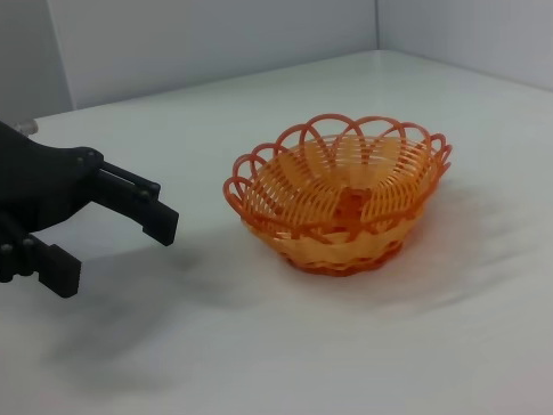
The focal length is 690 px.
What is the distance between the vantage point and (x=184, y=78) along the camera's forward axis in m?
0.834

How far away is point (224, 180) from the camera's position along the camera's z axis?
0.538 m

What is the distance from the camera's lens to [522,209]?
17.22 inches

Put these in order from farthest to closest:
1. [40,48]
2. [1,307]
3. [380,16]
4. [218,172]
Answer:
1. [40,48]
2. [380,16]
3. [218,172]
4. [1,307]

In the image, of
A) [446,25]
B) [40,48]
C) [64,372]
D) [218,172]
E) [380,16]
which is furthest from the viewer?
[40,48]

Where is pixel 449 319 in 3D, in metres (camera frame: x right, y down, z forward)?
(0.084, 0.054, 0.338)

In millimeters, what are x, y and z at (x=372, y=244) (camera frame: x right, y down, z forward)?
(51, 20, 372)

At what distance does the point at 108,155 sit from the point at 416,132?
27.5 centimetres

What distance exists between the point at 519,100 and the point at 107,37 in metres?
0.452

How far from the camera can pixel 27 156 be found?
37.0 centimetres

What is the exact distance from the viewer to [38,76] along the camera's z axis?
1.060 metres

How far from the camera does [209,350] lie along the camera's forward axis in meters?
0.336

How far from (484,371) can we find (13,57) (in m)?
0.928

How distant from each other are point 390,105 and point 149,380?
428 millimetres

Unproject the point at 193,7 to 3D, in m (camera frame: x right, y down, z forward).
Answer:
(-0.098, -0.237, 0.809)

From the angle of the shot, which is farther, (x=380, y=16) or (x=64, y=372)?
(x=380, y=16)

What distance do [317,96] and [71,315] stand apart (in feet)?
1.388

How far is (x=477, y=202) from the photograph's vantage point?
1.487ft

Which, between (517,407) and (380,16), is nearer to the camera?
(517,407)

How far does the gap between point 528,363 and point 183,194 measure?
0.292m

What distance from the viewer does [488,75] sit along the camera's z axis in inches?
28.62

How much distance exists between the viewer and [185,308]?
0.374 meters

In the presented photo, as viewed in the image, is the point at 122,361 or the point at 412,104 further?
the point at 412,104
